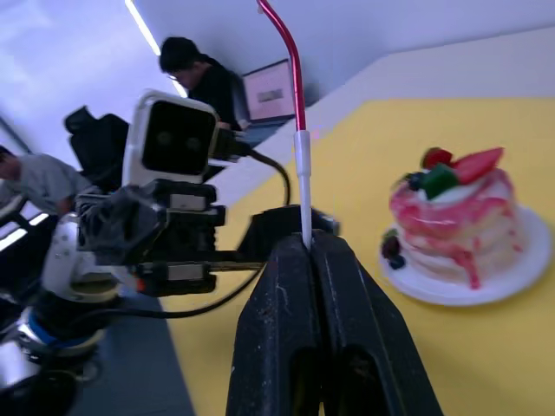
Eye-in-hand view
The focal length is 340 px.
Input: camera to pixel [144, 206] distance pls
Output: It's roughly 17.3 cm from the lens.
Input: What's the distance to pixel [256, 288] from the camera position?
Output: About 7.1 cm from the camera.
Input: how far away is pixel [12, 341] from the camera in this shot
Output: Depth: 28.6 cm.
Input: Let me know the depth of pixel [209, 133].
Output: I'd say 21.3 cm.
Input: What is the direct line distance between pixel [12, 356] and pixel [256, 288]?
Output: That's roughly 32.3 cm.
